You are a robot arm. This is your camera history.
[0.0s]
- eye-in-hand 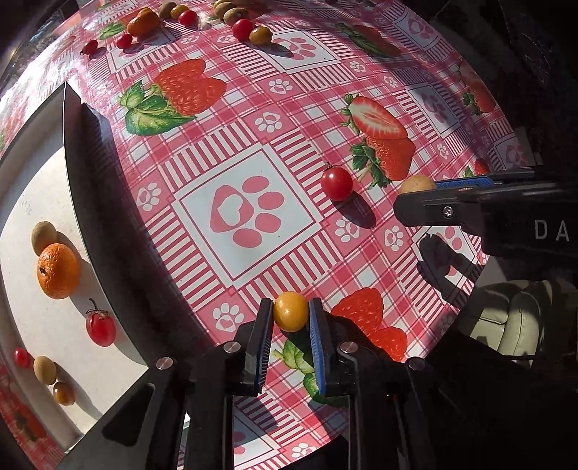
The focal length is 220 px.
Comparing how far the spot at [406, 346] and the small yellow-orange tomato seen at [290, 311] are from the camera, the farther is the spot at [406, 346].
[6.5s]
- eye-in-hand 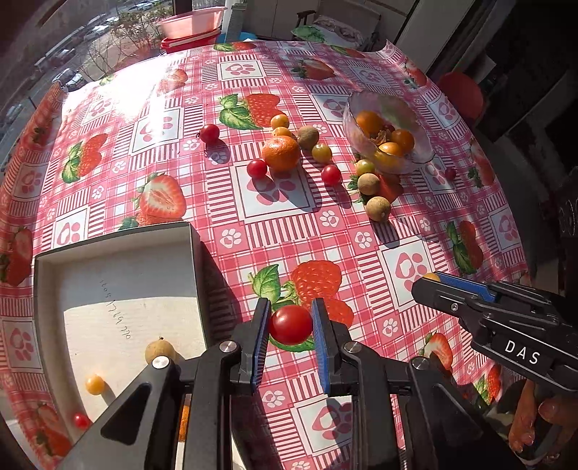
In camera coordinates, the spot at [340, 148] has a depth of 24.8cm.
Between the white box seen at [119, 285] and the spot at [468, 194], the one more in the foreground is the white box seen at [119, 285].
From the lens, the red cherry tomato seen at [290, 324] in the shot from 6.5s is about 10.3cm away.
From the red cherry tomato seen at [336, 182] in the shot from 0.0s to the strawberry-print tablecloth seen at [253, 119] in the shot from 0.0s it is 7.6cm.
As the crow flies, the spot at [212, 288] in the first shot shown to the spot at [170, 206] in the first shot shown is 5.8cm.
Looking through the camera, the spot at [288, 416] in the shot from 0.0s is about 12.7cm away.
